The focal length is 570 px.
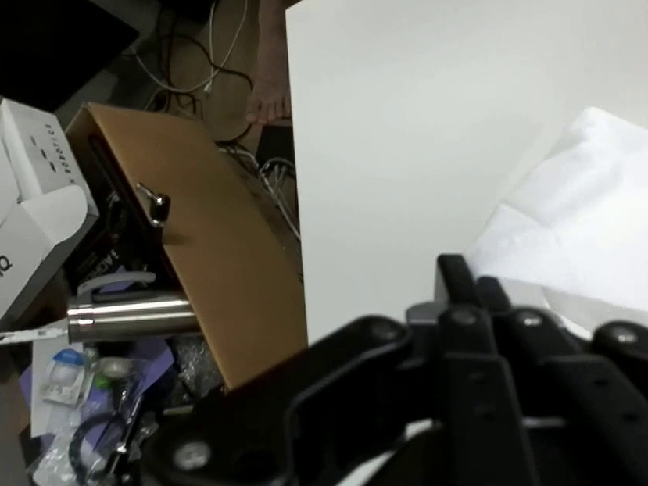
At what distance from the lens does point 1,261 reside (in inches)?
43.58

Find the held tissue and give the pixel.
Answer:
[624,237]

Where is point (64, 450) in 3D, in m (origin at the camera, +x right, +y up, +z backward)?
(-0.464, -0.373, -1.073)

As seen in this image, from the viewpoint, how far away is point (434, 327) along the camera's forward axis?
12.7 cm

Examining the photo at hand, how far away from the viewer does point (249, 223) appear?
1232 millimetres

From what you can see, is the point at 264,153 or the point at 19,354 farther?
the point at 264,153

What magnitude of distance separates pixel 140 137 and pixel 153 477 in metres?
1.211

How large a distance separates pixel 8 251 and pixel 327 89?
2.779 feet

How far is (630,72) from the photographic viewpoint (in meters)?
0.340

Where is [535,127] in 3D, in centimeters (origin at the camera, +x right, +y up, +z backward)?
(14.1, 7.7, -37.3)

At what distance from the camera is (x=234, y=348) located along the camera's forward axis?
916 mm

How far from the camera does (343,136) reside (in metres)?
0.477

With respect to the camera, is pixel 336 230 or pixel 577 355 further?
pixel 336 230

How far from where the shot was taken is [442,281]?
0.507 feet

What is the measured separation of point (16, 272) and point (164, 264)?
300 millimetres

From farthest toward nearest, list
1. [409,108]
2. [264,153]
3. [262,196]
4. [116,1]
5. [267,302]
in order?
[116,1]
[264,153]
[262,196]
[267,302]
[409,108]

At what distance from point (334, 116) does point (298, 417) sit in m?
0.415

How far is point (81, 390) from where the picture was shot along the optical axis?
1095 mm
